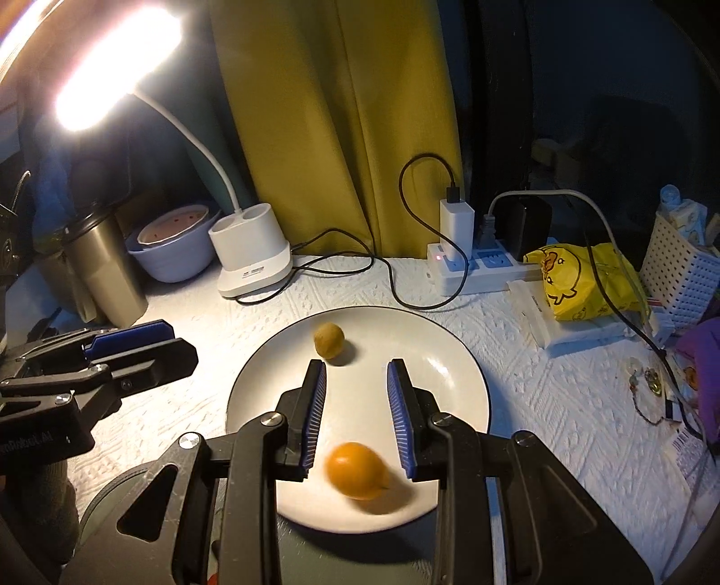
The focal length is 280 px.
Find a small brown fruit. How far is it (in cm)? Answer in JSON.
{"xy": [329, 340], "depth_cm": 21.6}
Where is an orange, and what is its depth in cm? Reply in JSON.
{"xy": [357, 470], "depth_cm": 12.7}
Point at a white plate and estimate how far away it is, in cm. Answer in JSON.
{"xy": [455, 360], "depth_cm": 19.0}
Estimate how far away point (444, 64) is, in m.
0.170
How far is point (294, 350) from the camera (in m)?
0.224
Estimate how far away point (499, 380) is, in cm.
19.3
